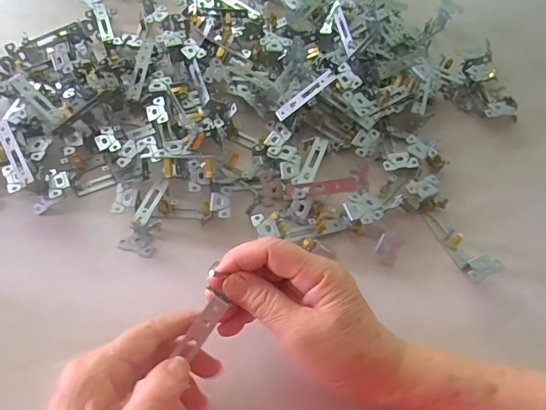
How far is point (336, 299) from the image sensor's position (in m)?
0.294

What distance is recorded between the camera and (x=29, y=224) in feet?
1.366

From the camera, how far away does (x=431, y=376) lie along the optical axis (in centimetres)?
29.2

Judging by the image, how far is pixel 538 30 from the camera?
0.525 m

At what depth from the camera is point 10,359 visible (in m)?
0.359

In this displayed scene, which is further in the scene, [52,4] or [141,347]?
[52,4]

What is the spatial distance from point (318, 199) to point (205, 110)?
15.1 centimetres

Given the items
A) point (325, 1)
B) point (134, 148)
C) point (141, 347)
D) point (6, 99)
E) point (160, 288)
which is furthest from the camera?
point (325, 1)

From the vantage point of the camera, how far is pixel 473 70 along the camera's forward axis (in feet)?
1.665

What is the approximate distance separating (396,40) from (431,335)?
329 millimetres

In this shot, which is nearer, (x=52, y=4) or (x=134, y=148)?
(x=134, y=148)

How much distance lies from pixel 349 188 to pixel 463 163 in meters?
0.133

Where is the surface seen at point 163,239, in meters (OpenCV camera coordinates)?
(-0.101, 0.032, 0.412)

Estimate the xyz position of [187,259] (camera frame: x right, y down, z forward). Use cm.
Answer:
(-7.6, 4.8, 40.1)

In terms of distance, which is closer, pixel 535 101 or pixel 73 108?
pixel 73 108

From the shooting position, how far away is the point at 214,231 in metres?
0.414

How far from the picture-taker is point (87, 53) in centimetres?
50.3

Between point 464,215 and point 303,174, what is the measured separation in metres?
0.162

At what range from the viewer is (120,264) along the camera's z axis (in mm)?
399

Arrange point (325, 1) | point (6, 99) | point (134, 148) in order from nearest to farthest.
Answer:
point (134, 148)
point (6, 99)
point (325, 1)

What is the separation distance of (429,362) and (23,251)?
0.349m

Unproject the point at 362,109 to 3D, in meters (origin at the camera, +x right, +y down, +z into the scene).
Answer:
(0.087, -0.093, 0.438)

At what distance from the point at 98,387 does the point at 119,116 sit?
30.0cm
